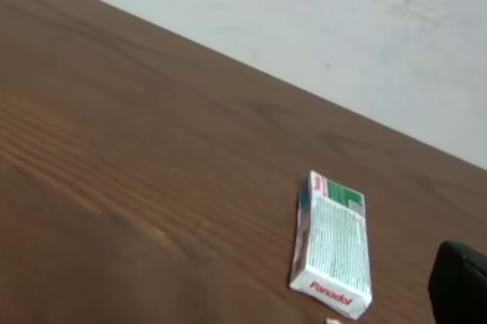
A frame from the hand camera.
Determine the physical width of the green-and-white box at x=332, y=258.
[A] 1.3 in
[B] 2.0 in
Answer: [B] 2.0 in
